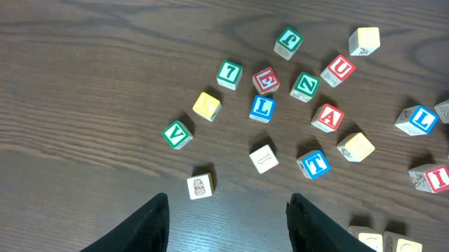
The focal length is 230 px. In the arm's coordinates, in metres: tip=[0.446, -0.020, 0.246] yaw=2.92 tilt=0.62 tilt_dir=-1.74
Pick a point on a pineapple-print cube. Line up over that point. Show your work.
Pineapple-print cube: pixel (200, 183)
Spot straight below the gripper: (231, 175)
Gap right in the picture ≈ -0.043 m
Gap up in the picture ≈ -0.010 m
Picture right, in the arm's axes = (cos(yaw), sin(yaw)) = (cos(2.92), sin(2.92)) = (-0.976, 0.220)
Picture up, in the arm's axes = (-sin(yaw), cos(yaw)) = (-0.220, -0.976)
Move = gap right · picture right + gap up · picture up = -0.043 · (-0.976, 0.220) + (-0.010) · (-0.220, -0.976) = (0.044, 0.000) m
New position = tip + move = (0.446, -0.020) + (0.044, 0.000) = (0.490, -0.020) m
Length of the move = √(0.044² + 0.000²) = 0.044 m
Lined up before moving (within 0.02 m)? 0.044 ≥ 0.02, so no
